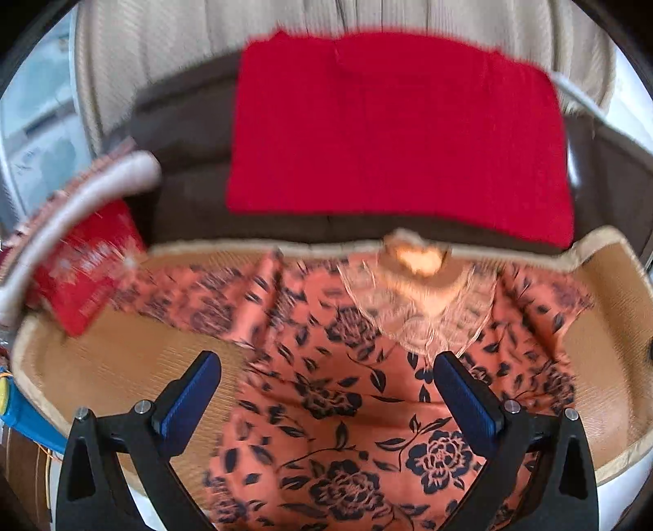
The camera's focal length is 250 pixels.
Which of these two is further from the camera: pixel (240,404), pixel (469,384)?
Pixel (240,404).
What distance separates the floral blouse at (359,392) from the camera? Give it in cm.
27.2 cm.
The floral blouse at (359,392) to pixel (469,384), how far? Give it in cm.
21.4 cm.
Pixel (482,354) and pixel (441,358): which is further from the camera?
Pixel (482,354).
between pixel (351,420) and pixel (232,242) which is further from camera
Pixel (232,242).
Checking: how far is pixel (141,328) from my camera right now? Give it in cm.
37.3 cm.
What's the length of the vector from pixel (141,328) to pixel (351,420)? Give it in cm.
39.9 cm.
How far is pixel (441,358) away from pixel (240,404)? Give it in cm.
26.3 cm.
